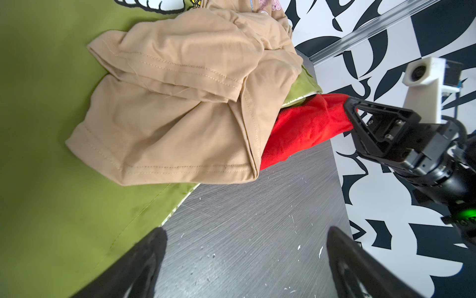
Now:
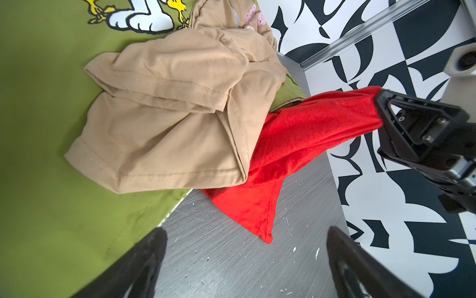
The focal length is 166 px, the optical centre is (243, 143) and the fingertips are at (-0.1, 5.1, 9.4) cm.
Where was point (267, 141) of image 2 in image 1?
[279, 138]
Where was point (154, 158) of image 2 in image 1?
[161, 149]
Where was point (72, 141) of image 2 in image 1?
[74, 126]
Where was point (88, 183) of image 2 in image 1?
[91, 174]
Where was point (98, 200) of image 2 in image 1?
[102, 191]
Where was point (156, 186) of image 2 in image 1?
[163, 179]
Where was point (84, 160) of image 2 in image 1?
[87, 148]
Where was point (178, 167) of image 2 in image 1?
[186, 160]
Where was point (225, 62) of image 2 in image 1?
[240, 47]
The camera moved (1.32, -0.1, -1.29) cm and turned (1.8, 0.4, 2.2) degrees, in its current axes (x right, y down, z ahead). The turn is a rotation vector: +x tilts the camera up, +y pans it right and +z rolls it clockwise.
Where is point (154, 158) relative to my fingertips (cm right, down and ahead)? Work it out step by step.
In image 1: (161, 149)
Lens distortion: small
Without the rotation = (161, 149) rotated by (-1.8, -0.4, -2.2) degrees = (160, 157)
Parallax in x = 160 - 154 = 6 px, too small to triangulate
Estimated depth ≈ 17.5 cm
Right of the camera = (x - centre x) · depth / focal length = (154 - 243) · 17.5 / 166 = -9.4 cm
Down from the camera = (y - centre y) · depth / focal length = (158 - 143) · 17.5 / 166 = 1.6 cm
From the fingertips = (right, down, depth) - fingertips = (-9.4, 1.6, 17.5) - (-0.1, 5.1, 9.4) = (-9.3, -3.5, 8.1) cm
Between the fingers? no
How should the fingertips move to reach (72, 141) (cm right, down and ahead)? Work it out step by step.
In image 1: (74, 126)
Lens distortion: small
Without the rotation = (74, 126) rotated by (-1.8, -0.4, -2.2) degrees = (72, 138)
Parallax in y = 138 - 141 = -3 px, too small to triangulate
Estimated depth ≈ 14.1 cm
Right of the camera = (x - centre x) · depth / focal length = (72 - 243) · 14.1 / 166 = -14.5 cm
Down from the camera = (y - centre y) · depth / focal length = (141 - 143) · 14.1 / 166 = -0.2 cm
From the fingertips = (right, down, depth) - fingertips = (-14.5, -0.2, 14.1) - (-0.1, 5.1, 9.4) = (-14.4, -5.3, 4.7) cm
Between the fingers? no
